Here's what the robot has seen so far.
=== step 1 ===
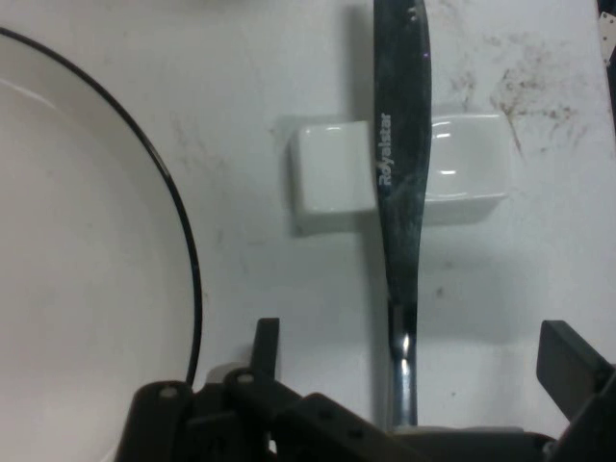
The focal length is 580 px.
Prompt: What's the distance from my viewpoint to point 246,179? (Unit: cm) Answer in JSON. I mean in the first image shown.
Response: {"result_cm": 20.8}

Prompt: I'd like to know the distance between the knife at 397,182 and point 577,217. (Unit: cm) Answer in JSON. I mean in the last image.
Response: {"result_cm": 7.3}

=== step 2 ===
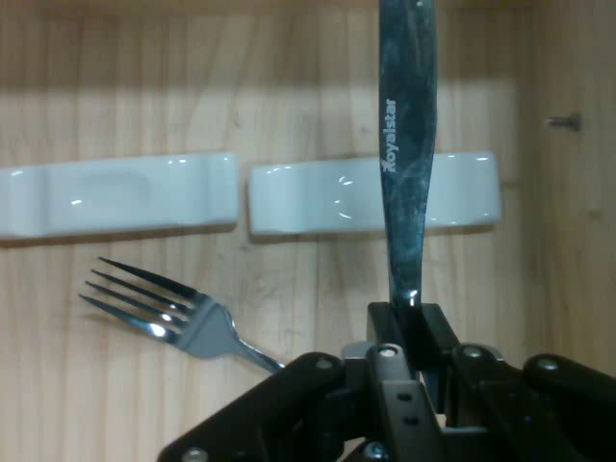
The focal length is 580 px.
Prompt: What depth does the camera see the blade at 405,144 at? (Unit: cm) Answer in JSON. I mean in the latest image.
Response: {"result_cm": 17.0}

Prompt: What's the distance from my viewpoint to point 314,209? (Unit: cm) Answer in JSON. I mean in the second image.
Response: {"result_cm": 27.3}

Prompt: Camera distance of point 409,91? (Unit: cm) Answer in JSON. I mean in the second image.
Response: {"result_cm": 16.7}

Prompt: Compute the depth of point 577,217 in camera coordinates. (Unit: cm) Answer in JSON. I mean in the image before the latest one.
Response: {"result_cm": 21.3}

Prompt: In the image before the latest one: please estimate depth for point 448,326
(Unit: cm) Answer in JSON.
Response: {"result_cm": 21.0}

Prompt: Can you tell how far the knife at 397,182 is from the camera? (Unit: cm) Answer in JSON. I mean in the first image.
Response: {"result_cm": 19.1}

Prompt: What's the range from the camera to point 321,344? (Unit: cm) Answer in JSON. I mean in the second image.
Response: {"result_cm": 27.3}

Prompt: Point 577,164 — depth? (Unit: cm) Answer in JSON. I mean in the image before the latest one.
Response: {"result_cm": 21.3}

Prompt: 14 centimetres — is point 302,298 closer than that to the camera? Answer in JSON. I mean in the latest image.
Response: {"result": false}

